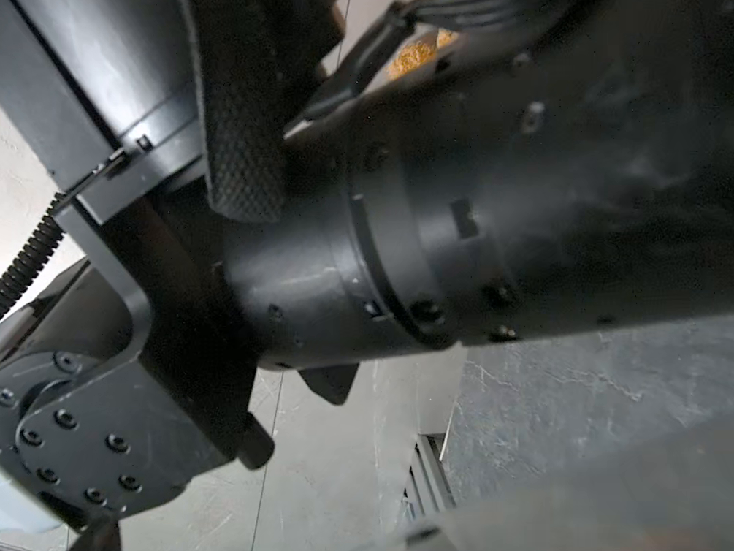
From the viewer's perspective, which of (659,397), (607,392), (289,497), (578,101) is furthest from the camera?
(289,497)

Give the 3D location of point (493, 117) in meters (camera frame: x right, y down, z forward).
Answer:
(0.018, -0.023, 0.081)

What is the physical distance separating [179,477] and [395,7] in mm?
104

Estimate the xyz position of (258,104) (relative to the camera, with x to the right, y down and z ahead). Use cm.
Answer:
(-1.9, -2.7, 8.1)

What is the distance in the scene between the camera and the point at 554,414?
0.34 m

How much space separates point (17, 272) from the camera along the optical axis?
13.9cm

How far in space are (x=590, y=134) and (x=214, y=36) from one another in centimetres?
5.6

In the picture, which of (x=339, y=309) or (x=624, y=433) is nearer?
(x=339, y=309)

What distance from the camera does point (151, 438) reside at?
10.2cm

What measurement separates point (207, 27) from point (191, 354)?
0.06 m

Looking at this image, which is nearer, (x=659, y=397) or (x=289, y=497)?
(x=659, y=397)

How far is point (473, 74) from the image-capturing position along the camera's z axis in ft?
0.28

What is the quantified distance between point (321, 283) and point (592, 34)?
56 mm

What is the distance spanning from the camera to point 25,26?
0.238ft

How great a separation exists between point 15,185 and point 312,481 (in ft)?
1.59

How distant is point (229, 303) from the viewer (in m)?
0.11

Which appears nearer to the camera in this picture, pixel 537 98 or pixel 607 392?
pixel 537 98

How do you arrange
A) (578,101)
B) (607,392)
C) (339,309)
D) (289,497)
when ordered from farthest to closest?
(289,497), (607,392), (339,309), (578,101)

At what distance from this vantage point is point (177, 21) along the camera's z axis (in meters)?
0.07

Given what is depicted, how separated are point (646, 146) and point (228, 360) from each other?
8.5 centimetres

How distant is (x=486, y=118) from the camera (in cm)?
8.2

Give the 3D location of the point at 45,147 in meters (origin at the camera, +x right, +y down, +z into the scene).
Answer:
(-0.061, -0.023, 0.082)

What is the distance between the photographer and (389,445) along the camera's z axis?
596mm
